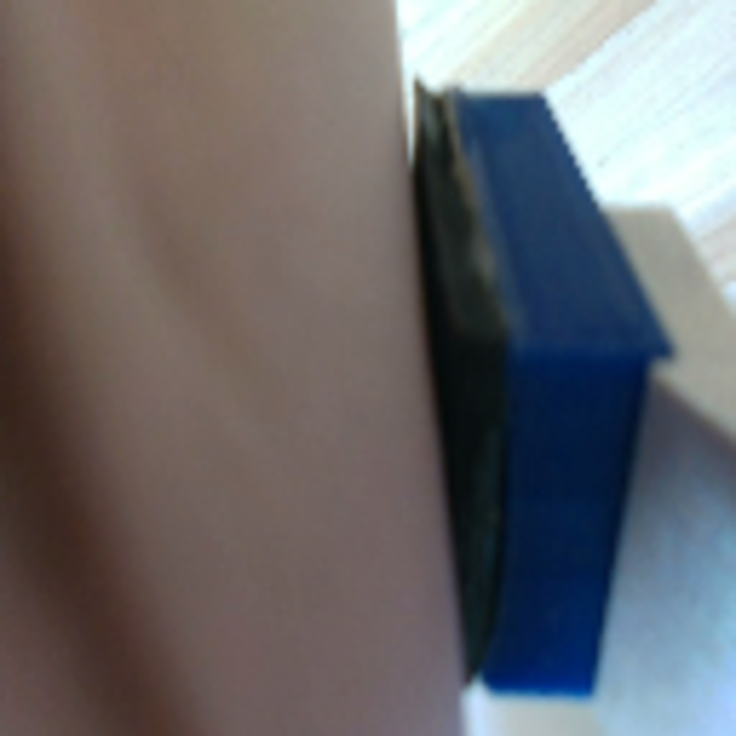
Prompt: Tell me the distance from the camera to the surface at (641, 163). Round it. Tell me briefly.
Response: About 0.27 metres from the camera.

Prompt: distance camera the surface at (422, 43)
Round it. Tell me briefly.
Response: The surface at (422, 43) sits about 0.25 metres away.

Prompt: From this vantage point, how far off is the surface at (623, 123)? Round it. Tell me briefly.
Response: Around 0.26 metres.

